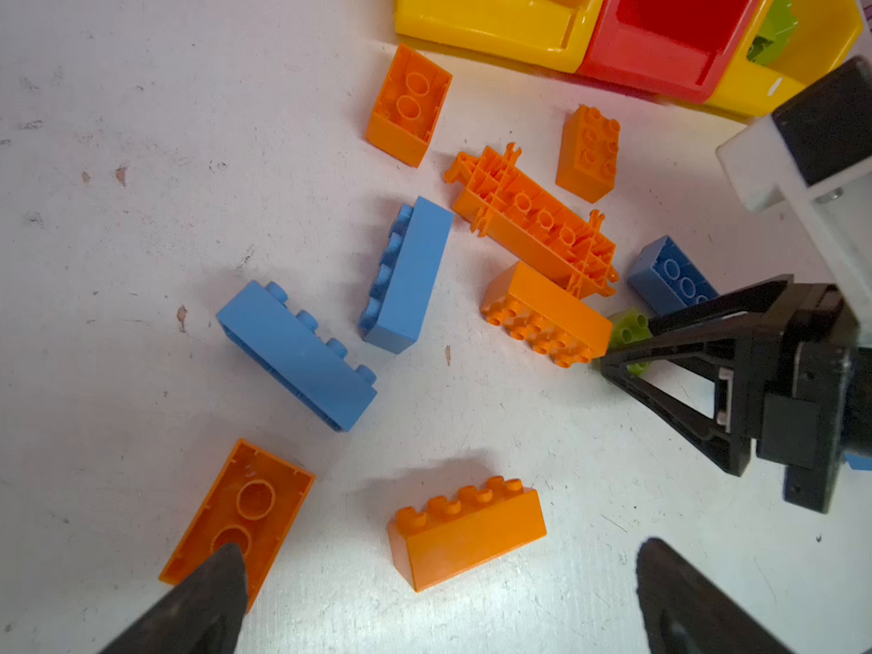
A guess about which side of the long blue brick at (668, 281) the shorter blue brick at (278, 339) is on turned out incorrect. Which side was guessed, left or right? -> right
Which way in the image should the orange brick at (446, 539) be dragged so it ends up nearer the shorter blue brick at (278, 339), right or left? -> left
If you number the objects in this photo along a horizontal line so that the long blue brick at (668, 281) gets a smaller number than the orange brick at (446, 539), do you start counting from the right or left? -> right
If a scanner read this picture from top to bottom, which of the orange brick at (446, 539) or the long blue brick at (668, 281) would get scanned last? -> the orange brick
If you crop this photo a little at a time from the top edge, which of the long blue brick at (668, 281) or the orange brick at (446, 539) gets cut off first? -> the long blue brick
